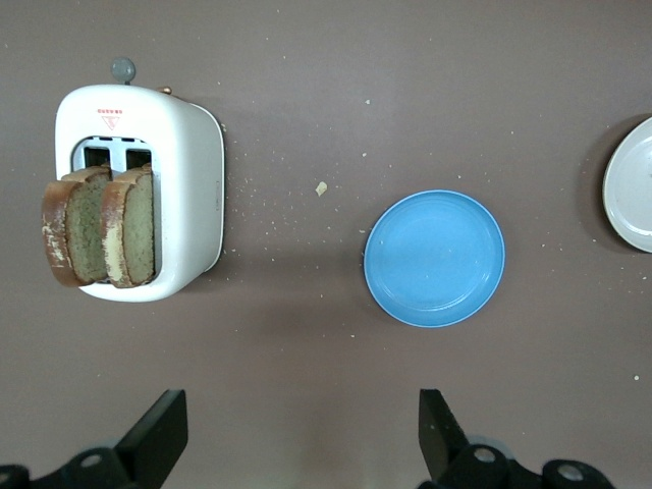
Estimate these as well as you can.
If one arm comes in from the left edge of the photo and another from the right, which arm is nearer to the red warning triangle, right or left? left
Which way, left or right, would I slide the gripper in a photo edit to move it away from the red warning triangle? right
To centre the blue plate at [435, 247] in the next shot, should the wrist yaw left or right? right
